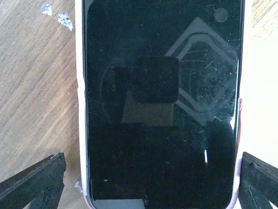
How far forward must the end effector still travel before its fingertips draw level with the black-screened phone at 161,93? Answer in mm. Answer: About 9 mm.
